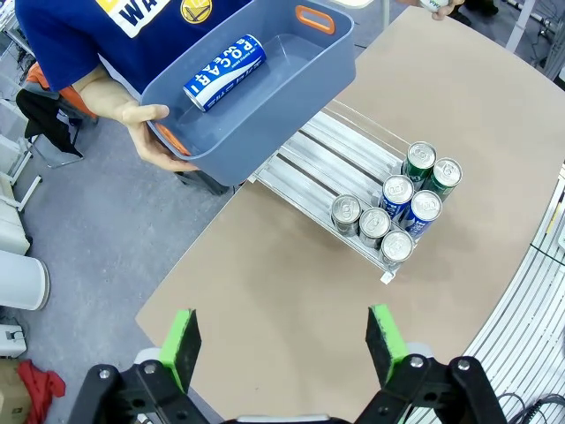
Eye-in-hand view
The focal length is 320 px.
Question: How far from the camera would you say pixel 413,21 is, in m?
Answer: 0.744 m

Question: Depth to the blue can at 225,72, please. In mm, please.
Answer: 440 mm

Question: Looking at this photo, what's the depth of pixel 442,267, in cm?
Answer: 57.4 cm

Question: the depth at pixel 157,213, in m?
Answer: 1.760 m

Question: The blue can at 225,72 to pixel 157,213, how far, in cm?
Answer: 148.4 cm

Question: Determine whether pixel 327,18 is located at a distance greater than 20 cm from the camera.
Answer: yes

